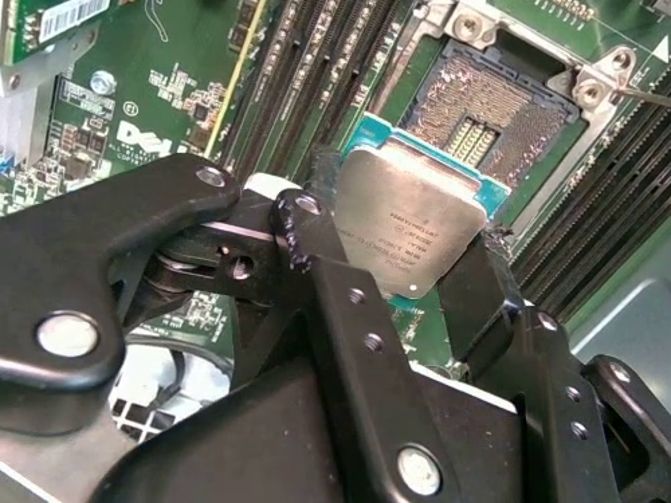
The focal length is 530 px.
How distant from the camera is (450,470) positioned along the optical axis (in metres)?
0.063

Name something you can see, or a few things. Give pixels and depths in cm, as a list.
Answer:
- cpu (408, 212): 14.0 cm

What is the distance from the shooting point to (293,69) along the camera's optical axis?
0.171 meters

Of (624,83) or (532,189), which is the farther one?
(532,189)

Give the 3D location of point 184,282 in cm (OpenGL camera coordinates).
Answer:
(-2.8, -0.6, -10.2)

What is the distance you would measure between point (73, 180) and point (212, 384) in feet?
0.428

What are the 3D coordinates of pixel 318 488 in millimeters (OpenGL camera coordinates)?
(-2, -27, -62)

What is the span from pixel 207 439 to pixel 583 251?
184 millimetres

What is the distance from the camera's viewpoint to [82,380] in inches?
2.31

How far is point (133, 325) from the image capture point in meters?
0.098

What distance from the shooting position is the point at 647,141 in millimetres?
178

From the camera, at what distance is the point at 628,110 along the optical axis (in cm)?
17.4

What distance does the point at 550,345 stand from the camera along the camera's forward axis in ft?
0.352

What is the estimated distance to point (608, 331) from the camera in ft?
0.707

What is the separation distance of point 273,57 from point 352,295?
0.110 meters

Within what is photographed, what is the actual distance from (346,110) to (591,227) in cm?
10.3

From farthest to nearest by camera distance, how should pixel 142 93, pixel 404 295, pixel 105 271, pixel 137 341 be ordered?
pixel 137 341
pixel 142 93
pixel 404 295
pixel 105 271

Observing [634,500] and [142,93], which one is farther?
[142,93]
